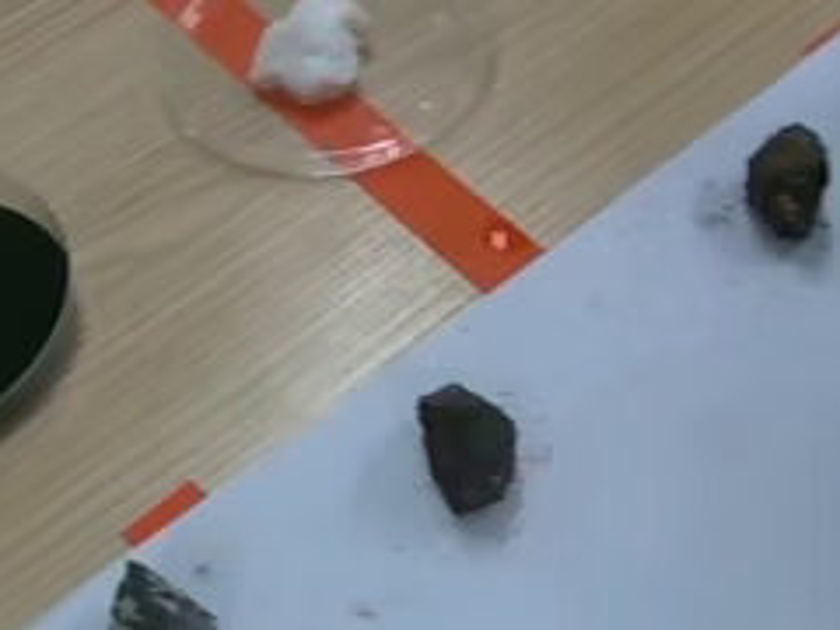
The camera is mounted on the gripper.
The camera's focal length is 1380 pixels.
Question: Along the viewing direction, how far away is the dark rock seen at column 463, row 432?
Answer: I'd estimate 28.7 centimeters.

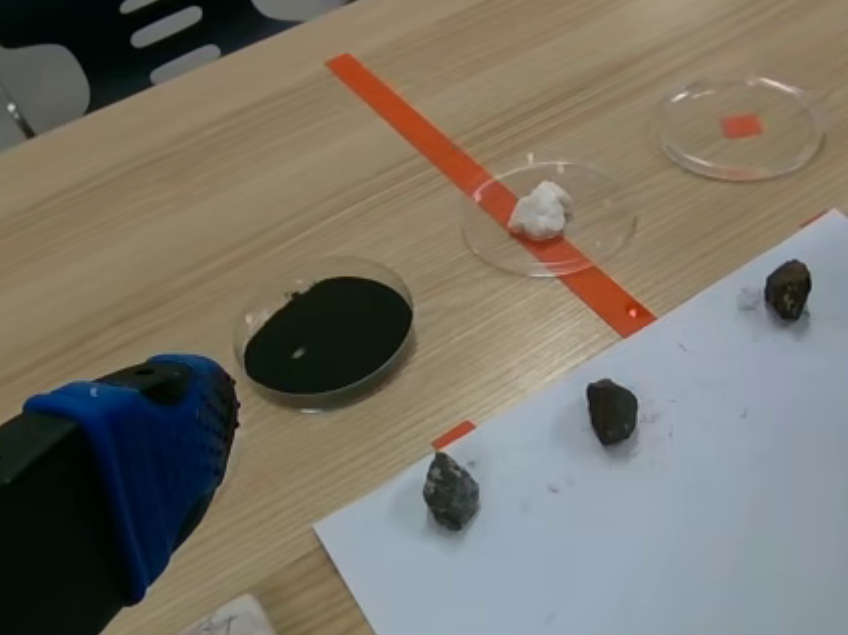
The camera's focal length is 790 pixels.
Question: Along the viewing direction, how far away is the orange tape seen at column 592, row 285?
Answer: I'd estimate 38.6 centimeters.

